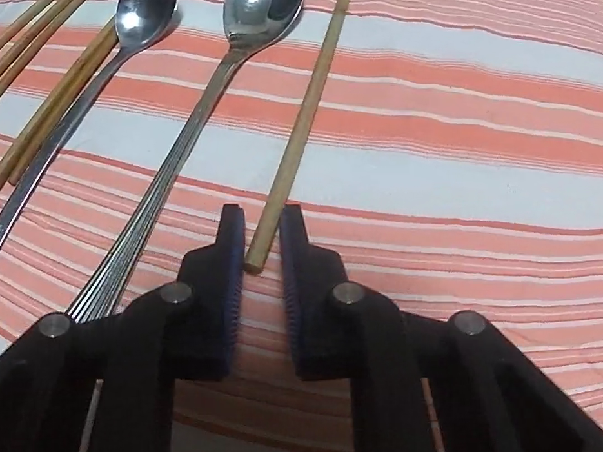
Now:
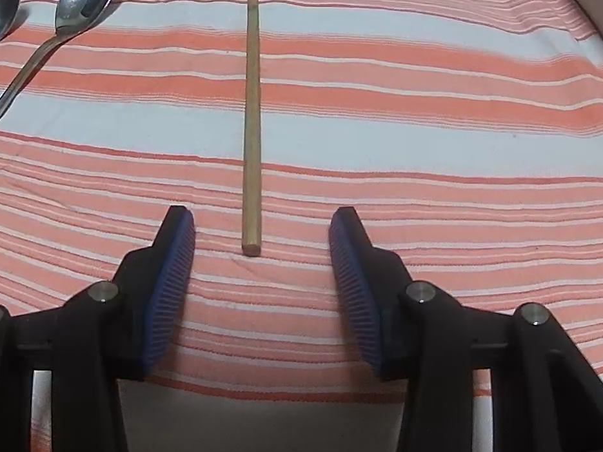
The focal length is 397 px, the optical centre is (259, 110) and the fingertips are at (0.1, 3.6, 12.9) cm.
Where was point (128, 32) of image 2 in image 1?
[329, 52]
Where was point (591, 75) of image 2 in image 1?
out of view
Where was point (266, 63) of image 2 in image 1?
[468, 98]
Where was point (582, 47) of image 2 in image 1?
out of view
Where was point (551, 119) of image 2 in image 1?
out of view
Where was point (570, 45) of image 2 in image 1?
out of view
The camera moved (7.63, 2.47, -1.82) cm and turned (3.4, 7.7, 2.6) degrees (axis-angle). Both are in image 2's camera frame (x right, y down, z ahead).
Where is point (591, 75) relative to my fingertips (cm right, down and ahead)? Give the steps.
In image 1: out of view, so can't triangulate
Depth by eye: about 16.2 cm
Right of the camera: about 18.5 cm
Down from the camera: about -1.9 cm
Offset = (right, down, depth) - fingertips = (18.5, -1.9, 16.2) - (0.1, 3.6, 12.9) = (18.4, -5.5, 3.3) cm
Is that point where the fingertips would close? no
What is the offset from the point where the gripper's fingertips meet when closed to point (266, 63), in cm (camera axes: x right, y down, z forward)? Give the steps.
In image 1: (468, 98)
Lens distortion: too large to triangulate
Depth by eye: about 18.0 cm
Right of the camera = (x - centre x) * depth / focal length = (266 - 259) * 18.0 / 397 = 0.3 cm
Down from the camera = (y - centre y) * depth / focal length = (63 - 110) * 18.0 / 397 = -2.1 cm
Offset = (right, down, depth) - fingertips = (0.3, -2.1, 18.0) - (0.1, 3.6, 12.9) = (0.2, -5.7, 5.1) cm
Is that point where the fingertips would close? no
